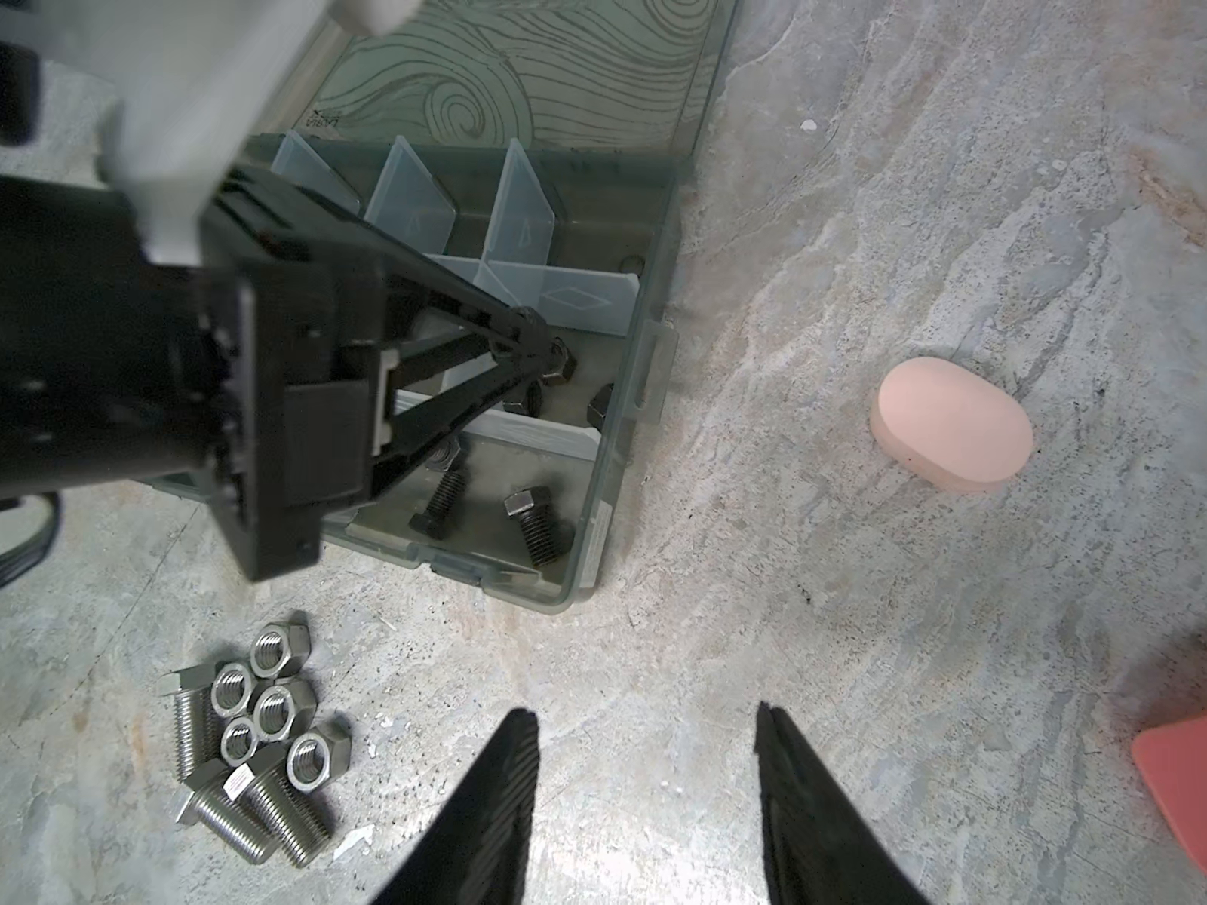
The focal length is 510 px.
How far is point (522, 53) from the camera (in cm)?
34.3
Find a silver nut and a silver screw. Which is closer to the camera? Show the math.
Silver nut: pixel (287, 702), depth ≈ 25.2 cm
Silver screw: pixel (256, 783), depth ≈ 22.9 cm
Compare the depths: 22.9 < 25.2
Answer: silver screw
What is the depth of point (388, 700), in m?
0.247
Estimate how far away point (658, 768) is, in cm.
21.6
